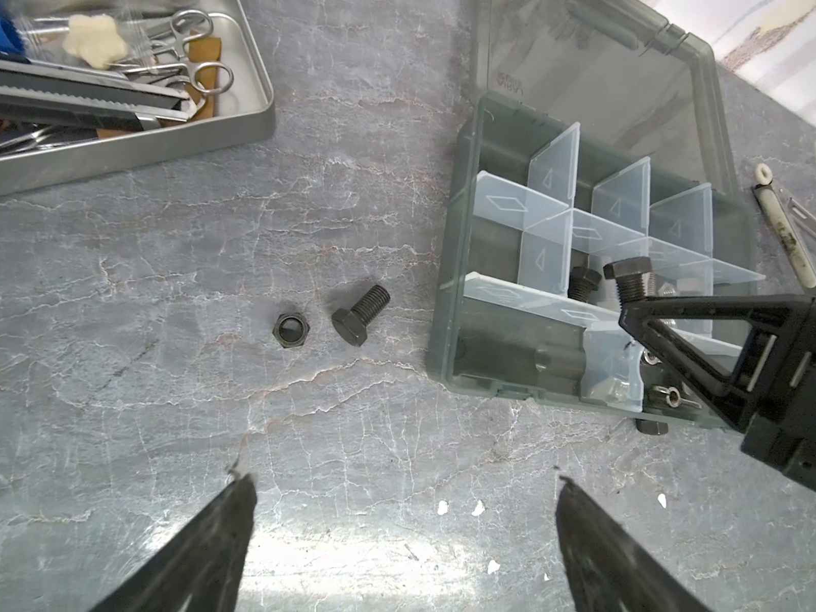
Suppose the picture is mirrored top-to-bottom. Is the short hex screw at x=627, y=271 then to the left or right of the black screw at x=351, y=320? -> right
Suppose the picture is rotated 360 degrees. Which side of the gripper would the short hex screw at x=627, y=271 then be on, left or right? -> right
